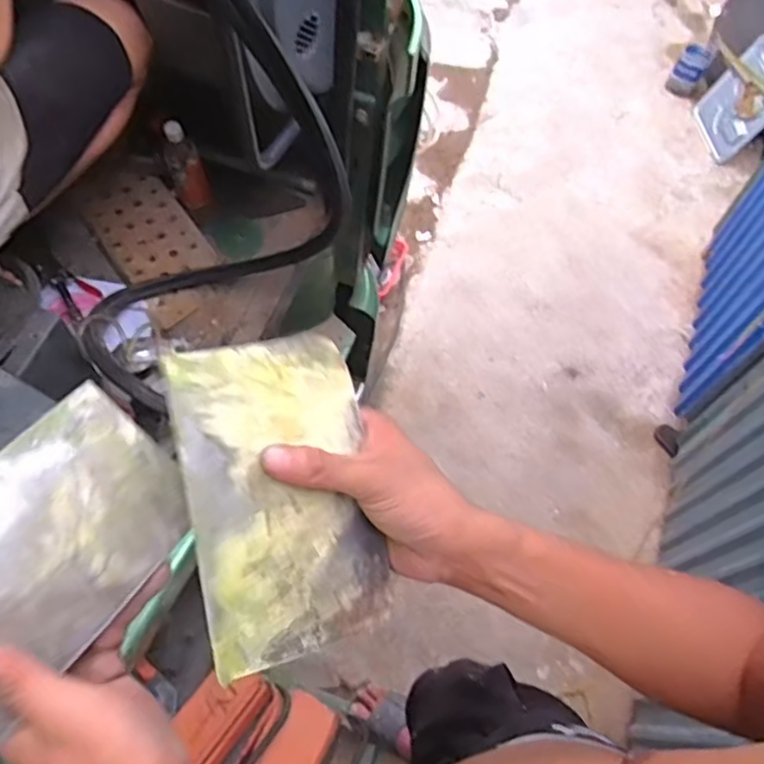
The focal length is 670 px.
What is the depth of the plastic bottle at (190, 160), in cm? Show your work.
Edges: (169, 120), (199, 210)
Actual span ≈ 18.0 cm
Span in the image = √((199 - 169)² + (210 - 120)²) = 95 px
Distance from the camera = focal length · actual span / span in the image = 670 · 18.0 / 95 = 126.9 cm
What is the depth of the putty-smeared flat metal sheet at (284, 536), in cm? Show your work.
Edges: (242, 343), (298, 659)
Actual span ≈ 17.6 cm
Span in the image = √((298 - 242)² + (659 - 343)²) = 321 px
Distance from the camera = focal length · actual span / span in the image = 670 · 17.6 / 321 = 36.7 cm
